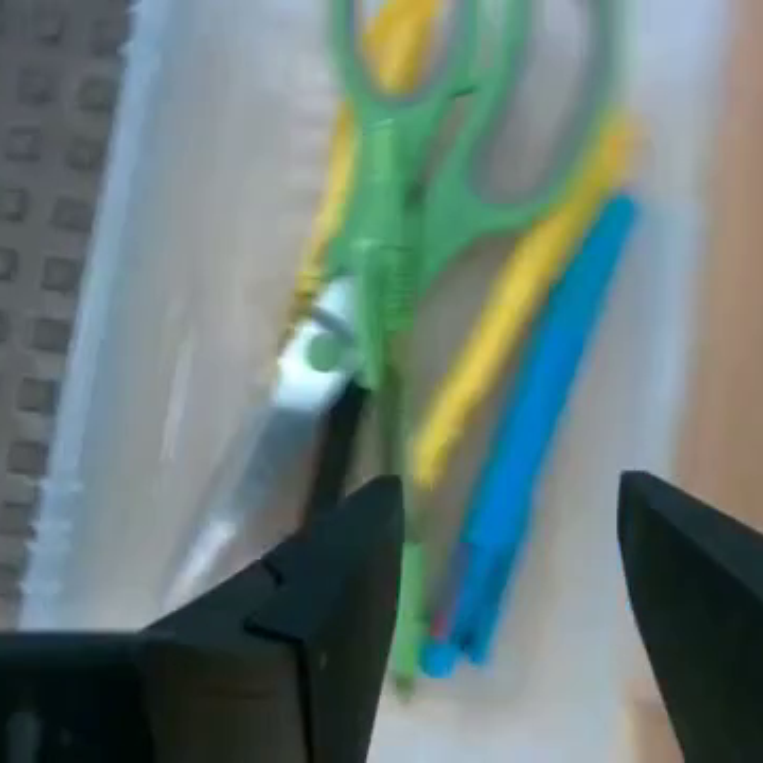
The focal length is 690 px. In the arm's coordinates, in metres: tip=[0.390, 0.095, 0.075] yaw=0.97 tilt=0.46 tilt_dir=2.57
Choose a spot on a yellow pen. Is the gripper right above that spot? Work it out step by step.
Yellow pen: pixel (511, 299)
Where the gripper would land: (495, 491)
Gap right in the image ≈ 0.005 m
Gap up in the image ≈ 0.049 m
Image right, in the arm's axes = (cos(yaw), sin(yaw)) = (cos(0.97), sin(0.97)) = (0.565, 0.825)
Image up, in the arm's axes = (-sin(yaw), cos(yaw)) = (-0.825, 0.565)
Move = gap right · image right + gap up · image up = 0.005 · (0.565, 0.825) + 0.049 · (-0.825, 0.565) = (-0.038, 0.032) m
Target = tip + move = (0.390, 0.095) + (-0.038, 0.032) = (0.352, 0.127) m
Distance to move = √((-0.038)² + 0.032²) = 0.050 m
Lined up (within 0.02 m)? 0.050 ≥ 0.02, so no
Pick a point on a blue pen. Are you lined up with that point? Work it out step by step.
Blue pen: pixel (537, 427)
Where the gripper would land: (495, 491)
Gap right in the image ≈ 0.011 m
Gap up in the image ≈ 0.017 m
Image right, in the arm's axes = (cos(yaw), sin(yaw)) = (cos(0.97), sin(0.97)) = (0.565, 0.825)
Image up, in the arm's axes = (-sin(yaw), cos(yaw)) = (-0.825, 0.565)
Move = gap right · image right + gap up · image up = 0.011 · (0.565, 0.825) + 0.017 · (-0.825, 0.565) = (-0.008, 0.019) m
Target = tip + move = (0.390, 0.095) + (-0.008, 0.019) = (0.382, 0.114) m
Distance to move = √((-0.008)² + 0.019²) = 0.021 m
Lined up (within 0.02 m)? 0.021 ≥ 0.02, so no
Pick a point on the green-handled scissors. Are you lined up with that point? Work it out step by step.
Green-handled scissors: pixel (407, 202)
Where the gripper would land: (495, 491)
Gap right in the image ≈ -0.022 m
Gap up in the image ≈ 0.072 m
Image right, in the arm's axes = (cos(yaw), sin(yaw)) = (cos(0.97), sin(0.97)) = (0.565, 0.825)
Image up, in the arm's axes = (-sin(yaw), cos(yaw)) = (-0.825, 0.565)
Move = gap right · image right + gap up · image up = -0.022 · (0.565, 0.825) + 0.072 · (-0.825, 0.565) = (-0.072, 0.023) m
Target = tip + move = (0.390, 0.095) + (-0.072, 0.023) = (0.318, 0.118) m
Distance to move = √((-0.072)² + 0.023²) = 0.076 m
Lined up (within 0.02 m)? 0.076 ≥ 0.02, so no
